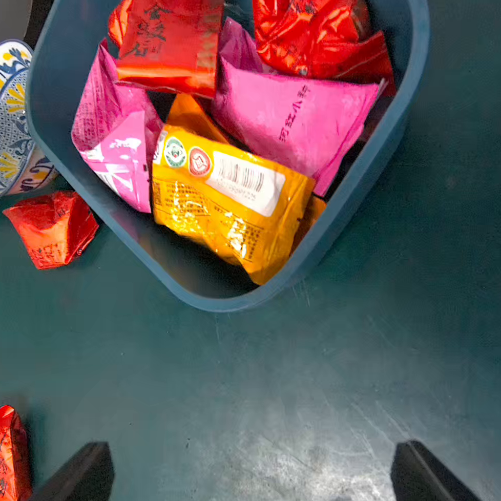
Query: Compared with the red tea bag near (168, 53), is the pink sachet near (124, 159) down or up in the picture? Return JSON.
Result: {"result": "down"}
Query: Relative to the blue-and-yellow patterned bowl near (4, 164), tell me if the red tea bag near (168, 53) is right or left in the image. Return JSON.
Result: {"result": "right"}
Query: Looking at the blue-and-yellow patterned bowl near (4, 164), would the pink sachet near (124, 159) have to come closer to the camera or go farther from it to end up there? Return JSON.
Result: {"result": "farther"}
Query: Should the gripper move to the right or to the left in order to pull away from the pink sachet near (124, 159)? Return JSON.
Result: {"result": "right"}
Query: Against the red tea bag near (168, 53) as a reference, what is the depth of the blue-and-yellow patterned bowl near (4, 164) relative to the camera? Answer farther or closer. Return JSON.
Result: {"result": "farther"}
